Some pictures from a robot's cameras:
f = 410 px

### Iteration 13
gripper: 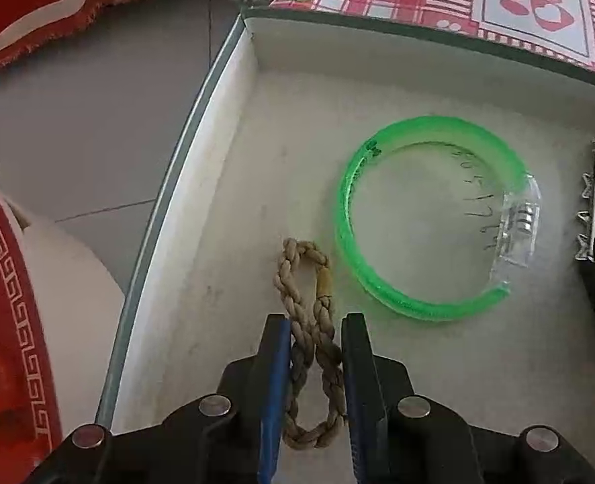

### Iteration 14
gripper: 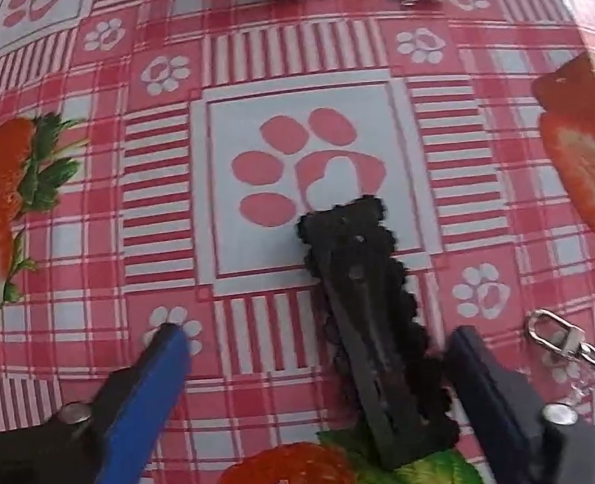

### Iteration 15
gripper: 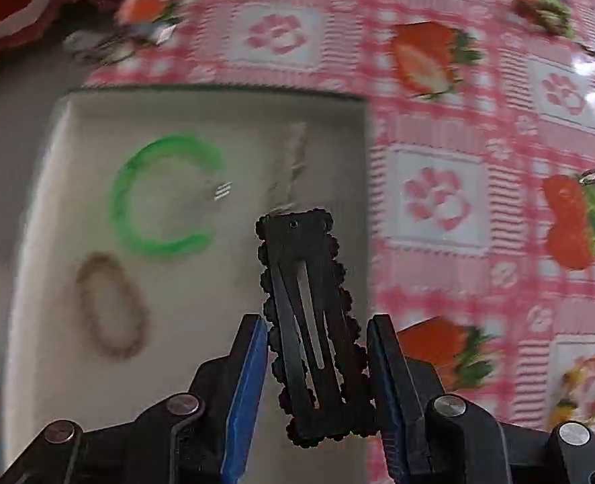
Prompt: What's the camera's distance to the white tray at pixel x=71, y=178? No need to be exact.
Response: Somewhere near 0.25 m.

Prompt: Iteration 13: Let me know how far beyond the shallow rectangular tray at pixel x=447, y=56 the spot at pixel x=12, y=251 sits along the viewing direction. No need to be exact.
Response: 0.26 m behind.

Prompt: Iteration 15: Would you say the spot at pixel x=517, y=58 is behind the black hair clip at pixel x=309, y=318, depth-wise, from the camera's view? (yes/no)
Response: Yes.

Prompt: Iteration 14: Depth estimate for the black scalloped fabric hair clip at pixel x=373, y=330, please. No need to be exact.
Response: I'd estimate 0.12 m.

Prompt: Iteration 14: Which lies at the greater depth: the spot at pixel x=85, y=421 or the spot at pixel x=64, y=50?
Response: The spot at pixel x=64, y=50 sits farther back.

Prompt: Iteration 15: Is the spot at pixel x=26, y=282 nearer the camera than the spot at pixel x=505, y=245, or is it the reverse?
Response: Pretty sure it's the spot at pixel x=26, y=282.

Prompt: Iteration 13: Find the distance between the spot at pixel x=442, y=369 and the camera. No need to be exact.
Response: About 0.13 m from the camera.

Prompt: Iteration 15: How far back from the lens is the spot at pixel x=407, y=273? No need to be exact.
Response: About 0.25 m.

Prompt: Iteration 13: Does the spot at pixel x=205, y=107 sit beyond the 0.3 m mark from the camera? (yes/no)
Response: No.

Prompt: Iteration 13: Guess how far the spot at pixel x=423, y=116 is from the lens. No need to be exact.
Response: Roughly 0.15 m from the viewpoint.

